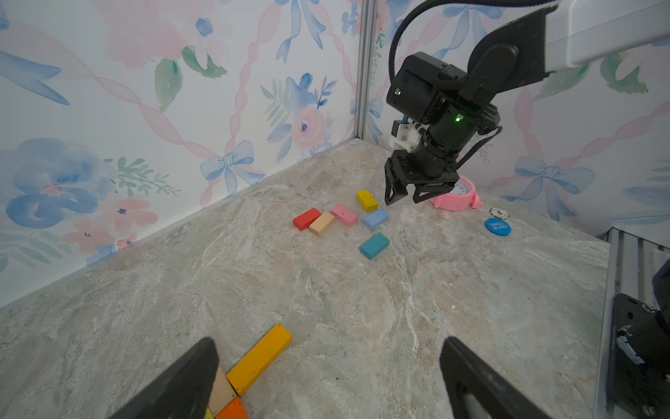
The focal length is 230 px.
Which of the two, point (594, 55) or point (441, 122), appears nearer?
point (594, 55)

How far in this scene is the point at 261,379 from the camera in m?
0.318

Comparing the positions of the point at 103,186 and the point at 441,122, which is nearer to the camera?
the point at 441,122

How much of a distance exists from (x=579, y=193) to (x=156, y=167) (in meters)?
0.959

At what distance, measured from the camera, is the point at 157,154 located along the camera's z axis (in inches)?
18.91

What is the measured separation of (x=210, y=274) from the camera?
437mm

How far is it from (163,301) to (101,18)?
42.7 cm

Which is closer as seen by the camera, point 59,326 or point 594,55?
point 594,55

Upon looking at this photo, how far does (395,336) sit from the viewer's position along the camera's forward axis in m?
0.359

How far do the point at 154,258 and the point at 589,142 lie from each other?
940 millimetres

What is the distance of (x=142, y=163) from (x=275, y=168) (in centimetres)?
32.3

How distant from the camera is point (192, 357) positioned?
0.080 m

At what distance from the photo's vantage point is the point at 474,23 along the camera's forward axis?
1.813 ft

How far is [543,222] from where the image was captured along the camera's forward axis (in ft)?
1.793

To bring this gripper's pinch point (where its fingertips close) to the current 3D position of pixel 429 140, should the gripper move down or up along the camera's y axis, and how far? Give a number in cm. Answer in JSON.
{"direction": "up", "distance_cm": 14.9}

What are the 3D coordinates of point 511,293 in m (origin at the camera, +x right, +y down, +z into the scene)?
(0.319, 0.133, 0.412)

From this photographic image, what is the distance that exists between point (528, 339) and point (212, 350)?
18.00 inches

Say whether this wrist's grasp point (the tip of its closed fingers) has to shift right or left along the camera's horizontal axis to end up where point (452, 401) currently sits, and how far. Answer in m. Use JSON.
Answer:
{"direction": "right", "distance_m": 0.045}

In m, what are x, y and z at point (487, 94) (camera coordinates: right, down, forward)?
(0.173, -0.122, 0.258)

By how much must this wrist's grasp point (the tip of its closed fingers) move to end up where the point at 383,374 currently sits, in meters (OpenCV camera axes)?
(0.072, 0.158, 0.228)

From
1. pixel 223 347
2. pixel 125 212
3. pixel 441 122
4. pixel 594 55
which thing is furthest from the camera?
pixel 125 212

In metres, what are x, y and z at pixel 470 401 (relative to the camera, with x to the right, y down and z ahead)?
(0.047, 0.059, 0.078)

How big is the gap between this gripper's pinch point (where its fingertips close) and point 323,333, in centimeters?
29.5

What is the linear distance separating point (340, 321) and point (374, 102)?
715 mm

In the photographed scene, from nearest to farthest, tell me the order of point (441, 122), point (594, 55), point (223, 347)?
1. point (594, 55)
2. point (441, 122)
3. point (223, 347)

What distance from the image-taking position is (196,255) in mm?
469

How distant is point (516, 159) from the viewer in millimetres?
608
